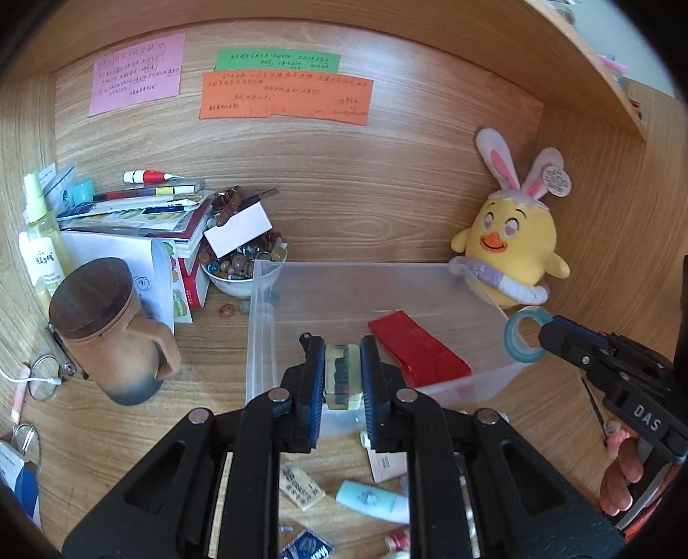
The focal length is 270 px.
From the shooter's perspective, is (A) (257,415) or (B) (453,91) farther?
(B) (453,91)

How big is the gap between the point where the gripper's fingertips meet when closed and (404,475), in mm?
152

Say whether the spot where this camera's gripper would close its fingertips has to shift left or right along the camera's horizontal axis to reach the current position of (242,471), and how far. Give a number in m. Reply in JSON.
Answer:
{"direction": "left", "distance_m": 0.024}

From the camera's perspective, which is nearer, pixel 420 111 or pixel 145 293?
pixel 145 293

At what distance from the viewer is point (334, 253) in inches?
15.95

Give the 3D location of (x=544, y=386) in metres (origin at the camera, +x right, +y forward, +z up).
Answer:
(0.271, 0.259, -0.145)

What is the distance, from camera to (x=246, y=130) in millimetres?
270

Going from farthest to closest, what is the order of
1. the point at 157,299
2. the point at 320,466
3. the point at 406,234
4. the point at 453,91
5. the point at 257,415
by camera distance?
the point at 406,234 > the point at 453,91 > the point at 157,299 > the point at 320,466 > the point at 257,415

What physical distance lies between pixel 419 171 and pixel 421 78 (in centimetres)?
14.2

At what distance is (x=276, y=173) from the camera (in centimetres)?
31.5

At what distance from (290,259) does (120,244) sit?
25.2 centimetres

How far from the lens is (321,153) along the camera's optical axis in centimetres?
31.3

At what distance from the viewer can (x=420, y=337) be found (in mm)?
293

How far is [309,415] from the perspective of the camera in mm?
75

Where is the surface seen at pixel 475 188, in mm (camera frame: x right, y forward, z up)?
(223, 391, 153)

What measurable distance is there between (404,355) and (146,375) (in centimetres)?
25.7

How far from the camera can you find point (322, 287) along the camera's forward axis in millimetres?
295

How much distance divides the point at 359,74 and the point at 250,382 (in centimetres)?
34.2

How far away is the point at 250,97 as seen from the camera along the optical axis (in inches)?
9.69

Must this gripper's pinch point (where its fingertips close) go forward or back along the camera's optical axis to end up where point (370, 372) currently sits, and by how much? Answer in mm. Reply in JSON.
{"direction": "back", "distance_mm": 38}

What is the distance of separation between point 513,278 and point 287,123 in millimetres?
355

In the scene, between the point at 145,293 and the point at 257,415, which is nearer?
the point at 257,415

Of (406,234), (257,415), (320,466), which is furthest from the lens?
(406,234)

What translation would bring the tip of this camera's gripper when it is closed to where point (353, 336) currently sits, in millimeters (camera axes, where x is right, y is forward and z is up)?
(11, 168, -30)

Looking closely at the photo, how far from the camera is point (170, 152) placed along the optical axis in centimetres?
25.5

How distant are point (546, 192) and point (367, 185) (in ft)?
0.95

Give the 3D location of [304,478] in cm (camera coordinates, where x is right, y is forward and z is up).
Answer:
(-3.1, 16.1, -15.4)
